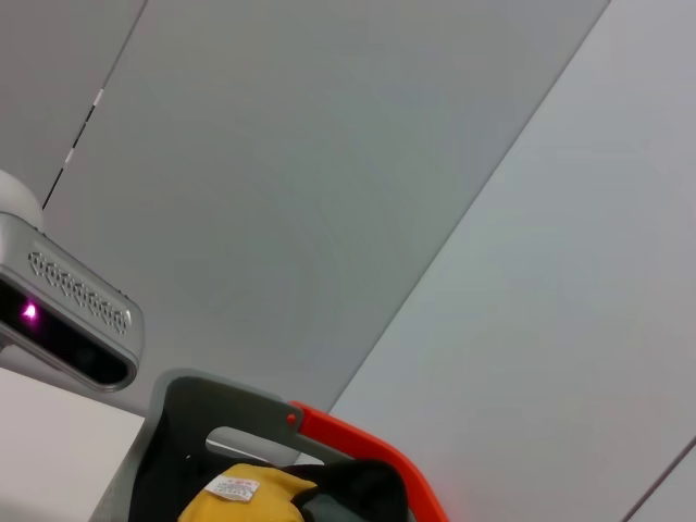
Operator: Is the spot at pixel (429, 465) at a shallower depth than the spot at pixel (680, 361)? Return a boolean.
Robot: False
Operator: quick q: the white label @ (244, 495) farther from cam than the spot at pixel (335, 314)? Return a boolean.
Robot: False
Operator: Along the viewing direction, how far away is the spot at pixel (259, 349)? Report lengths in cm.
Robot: 76.9
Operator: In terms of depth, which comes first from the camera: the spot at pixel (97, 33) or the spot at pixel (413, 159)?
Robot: spot at pixel (97, 33)
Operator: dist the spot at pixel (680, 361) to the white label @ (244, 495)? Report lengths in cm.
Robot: 31.3
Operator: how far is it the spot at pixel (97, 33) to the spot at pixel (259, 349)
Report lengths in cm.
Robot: 37.2
